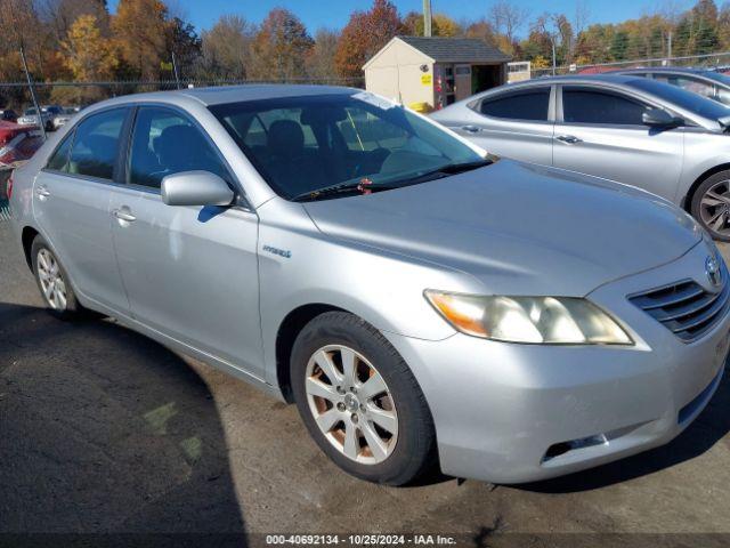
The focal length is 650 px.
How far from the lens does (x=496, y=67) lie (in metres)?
28.9

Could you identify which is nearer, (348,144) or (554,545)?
(554,545)

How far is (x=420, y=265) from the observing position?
233cm

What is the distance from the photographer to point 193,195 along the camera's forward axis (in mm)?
2893

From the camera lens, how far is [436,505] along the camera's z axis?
2545 millimetres

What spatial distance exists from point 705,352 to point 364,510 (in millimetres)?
1419

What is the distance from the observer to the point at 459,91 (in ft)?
85.3

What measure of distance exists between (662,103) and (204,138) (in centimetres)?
455

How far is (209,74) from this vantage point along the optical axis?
67.8 feet

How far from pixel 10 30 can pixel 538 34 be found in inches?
1621

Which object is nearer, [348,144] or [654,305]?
[654,305]

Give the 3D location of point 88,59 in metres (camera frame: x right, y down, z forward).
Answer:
(-17.30, -13.38, 40.69)

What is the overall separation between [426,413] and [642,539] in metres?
0.88

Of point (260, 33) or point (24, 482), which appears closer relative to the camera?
point (24, 482)

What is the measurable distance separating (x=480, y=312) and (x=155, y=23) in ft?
177

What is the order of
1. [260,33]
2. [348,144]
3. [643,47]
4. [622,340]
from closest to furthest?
[622,340] → [348,144] → [643,47] → [260,33]

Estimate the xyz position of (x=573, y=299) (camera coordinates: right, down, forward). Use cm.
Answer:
(71, 9, 223)

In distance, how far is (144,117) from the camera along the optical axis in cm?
373

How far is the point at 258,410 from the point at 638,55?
155ft

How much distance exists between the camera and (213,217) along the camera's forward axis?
305 centimetres

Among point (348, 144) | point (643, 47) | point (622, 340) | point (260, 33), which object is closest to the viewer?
point (622, 340)

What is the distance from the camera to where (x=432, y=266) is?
2.31 meters

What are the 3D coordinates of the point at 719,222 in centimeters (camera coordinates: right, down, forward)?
(311, -46, 571)
